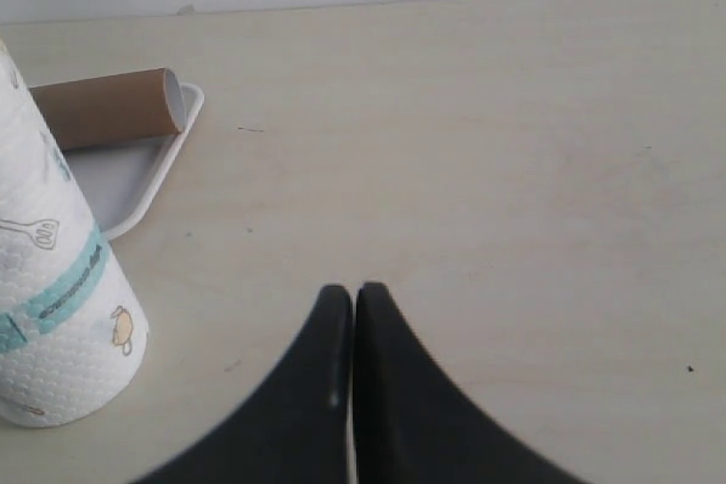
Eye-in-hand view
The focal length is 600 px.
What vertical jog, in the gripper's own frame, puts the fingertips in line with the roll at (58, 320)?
down: 7.8 cm

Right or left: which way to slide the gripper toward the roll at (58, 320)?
left

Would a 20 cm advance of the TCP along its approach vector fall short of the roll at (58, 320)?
no

